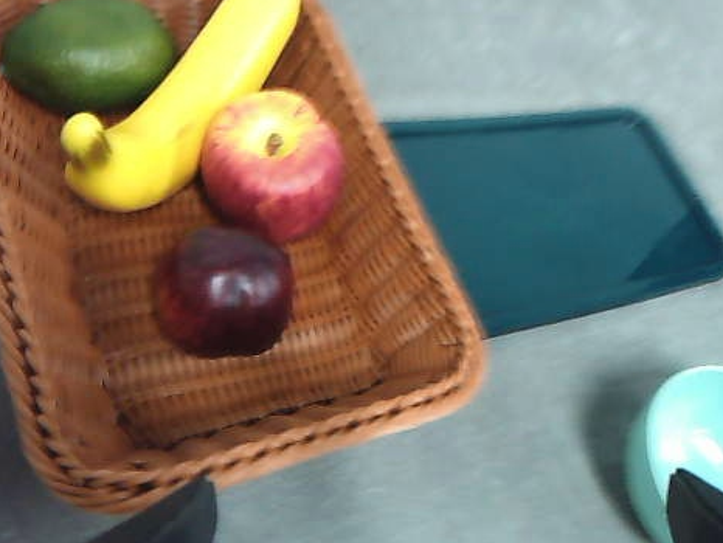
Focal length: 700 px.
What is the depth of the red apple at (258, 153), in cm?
32.6
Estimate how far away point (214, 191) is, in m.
0.34
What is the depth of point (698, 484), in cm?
11.2
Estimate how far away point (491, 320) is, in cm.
42.5
